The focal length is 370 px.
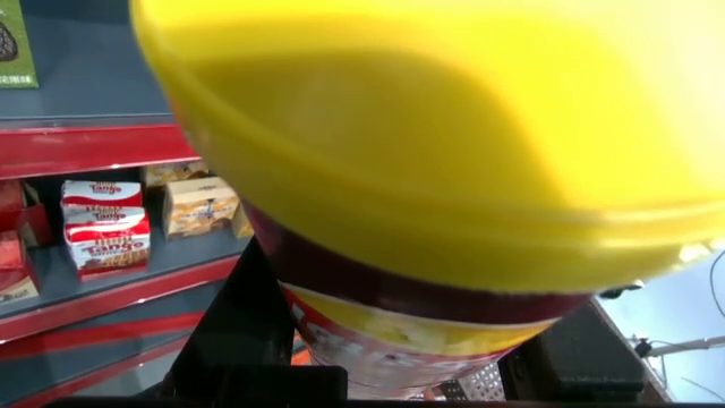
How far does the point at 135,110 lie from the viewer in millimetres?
319

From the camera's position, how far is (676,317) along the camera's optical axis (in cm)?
183.2

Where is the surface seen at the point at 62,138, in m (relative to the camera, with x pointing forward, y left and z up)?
(0.284, 0.225, 0.049)

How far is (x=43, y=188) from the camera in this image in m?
0.52

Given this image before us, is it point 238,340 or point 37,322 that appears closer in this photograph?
point 238,340

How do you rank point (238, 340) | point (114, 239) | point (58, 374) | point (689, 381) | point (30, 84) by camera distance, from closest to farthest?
point (238, 340), point (30, 84), point (114, 239), point (58, 374), point (689, 381)

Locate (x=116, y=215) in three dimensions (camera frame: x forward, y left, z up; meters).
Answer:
(0.520, 0.338, -0.017)

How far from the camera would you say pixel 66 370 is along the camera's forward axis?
790 millimetres

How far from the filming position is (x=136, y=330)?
877mm

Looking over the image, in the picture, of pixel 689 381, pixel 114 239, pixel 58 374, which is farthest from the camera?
pixel 689 381

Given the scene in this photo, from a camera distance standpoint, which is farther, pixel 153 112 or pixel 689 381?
pixel 689 381

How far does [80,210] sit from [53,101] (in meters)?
0.27

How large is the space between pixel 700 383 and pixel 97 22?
8.396 feet

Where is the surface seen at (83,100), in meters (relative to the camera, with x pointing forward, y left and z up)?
(0.301, 0.222, 0.083)

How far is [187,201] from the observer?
58.5 cm

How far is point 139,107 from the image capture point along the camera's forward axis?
0.32 metres

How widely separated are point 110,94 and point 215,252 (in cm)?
42.0

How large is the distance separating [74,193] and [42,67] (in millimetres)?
263

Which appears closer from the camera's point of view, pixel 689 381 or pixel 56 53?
pixel 56 53

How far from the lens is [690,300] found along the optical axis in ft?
6.01

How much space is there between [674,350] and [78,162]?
2387 mm

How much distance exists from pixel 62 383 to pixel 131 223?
0.52 m

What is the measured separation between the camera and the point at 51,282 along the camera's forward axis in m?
0.55
